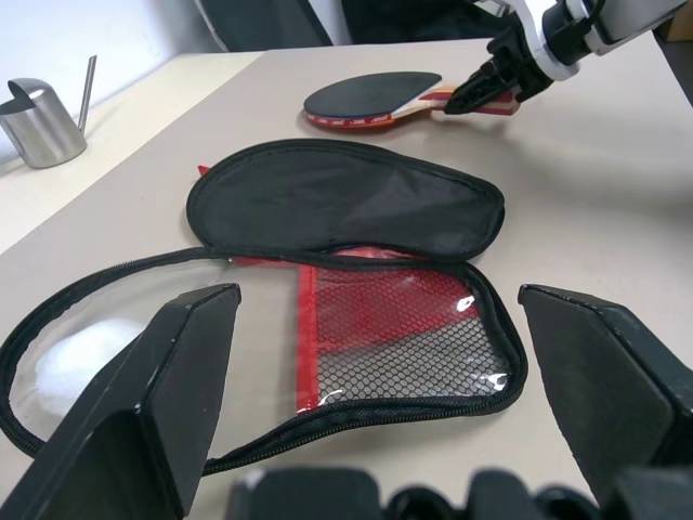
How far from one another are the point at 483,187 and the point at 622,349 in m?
0.294

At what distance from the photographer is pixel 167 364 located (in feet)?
0.211

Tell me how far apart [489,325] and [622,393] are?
0.184m

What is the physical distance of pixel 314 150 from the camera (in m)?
0.439

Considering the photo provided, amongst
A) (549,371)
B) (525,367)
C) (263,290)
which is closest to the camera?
(549,371)

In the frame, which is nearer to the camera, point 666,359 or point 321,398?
point 666,359

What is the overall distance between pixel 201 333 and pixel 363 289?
20.6cm

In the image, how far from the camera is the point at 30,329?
299mm

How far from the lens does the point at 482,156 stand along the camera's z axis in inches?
15.01

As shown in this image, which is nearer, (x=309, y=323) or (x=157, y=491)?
(x=157, y=491)

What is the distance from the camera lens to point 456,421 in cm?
20.5

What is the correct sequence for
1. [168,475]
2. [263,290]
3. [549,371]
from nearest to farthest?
1. [168,475]
2. [549,371]
3. [263,290]

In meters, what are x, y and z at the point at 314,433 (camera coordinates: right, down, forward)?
(-0.016, 0.082, 0.203)

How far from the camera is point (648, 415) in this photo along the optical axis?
62mm

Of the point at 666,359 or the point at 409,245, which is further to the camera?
the point at 409,245

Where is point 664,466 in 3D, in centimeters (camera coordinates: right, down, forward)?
(4.5, 2.9, 6.0)

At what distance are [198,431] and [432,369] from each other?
0.170 m

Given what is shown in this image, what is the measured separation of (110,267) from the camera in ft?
1.124

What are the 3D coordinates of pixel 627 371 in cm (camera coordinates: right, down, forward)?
(4.4, 1.7, 6.6)

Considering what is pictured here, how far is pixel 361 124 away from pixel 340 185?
0.420 ft

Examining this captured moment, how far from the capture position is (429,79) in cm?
51.8

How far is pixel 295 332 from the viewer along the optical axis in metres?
0.264

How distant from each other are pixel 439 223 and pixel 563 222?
0.086 m
